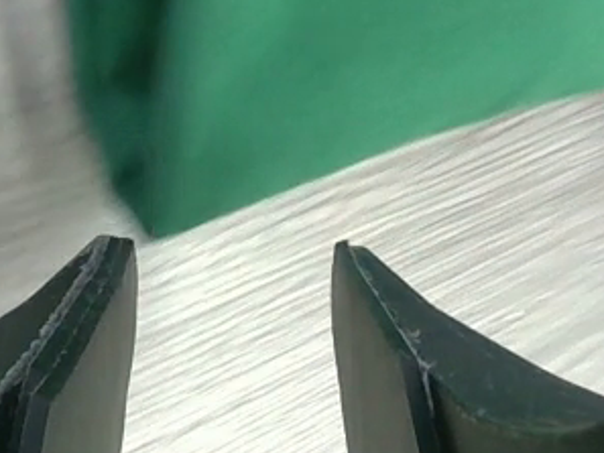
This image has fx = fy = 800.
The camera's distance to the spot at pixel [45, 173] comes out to 16.7 centimeters.
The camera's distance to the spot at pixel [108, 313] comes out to 12.0 centimeters.
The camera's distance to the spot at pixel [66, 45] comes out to 16.2 centimeters.
